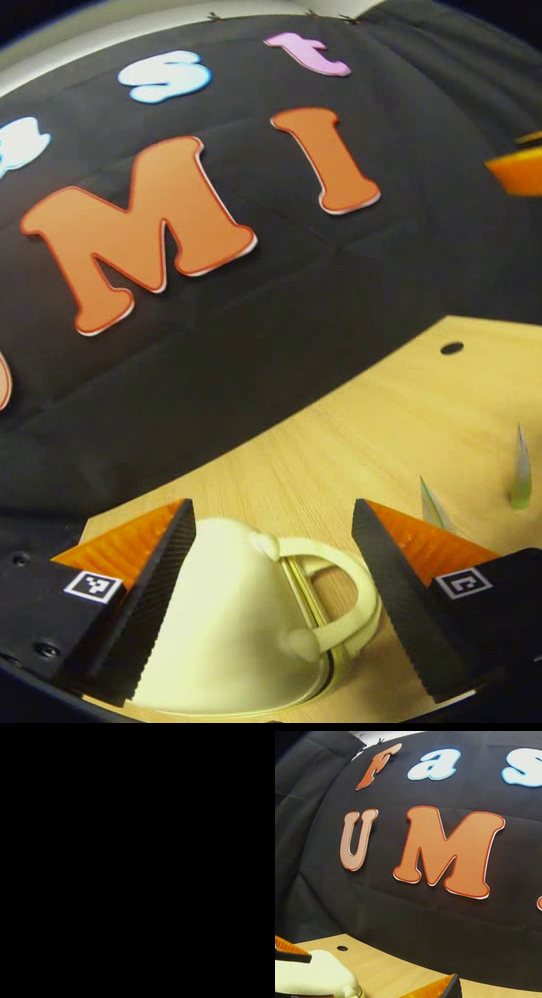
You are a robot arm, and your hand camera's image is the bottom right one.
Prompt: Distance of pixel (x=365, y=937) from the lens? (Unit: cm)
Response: 84.0 cm.

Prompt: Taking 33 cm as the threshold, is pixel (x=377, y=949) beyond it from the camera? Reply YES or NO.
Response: YES.

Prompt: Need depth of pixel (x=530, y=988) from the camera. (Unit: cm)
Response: 43.8 cm.

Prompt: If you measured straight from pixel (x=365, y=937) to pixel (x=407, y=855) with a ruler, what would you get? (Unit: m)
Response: 0.477 m.

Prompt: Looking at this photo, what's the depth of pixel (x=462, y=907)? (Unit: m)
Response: 0.589 m.

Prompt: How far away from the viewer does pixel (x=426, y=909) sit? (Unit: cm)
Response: 65.9 cm.

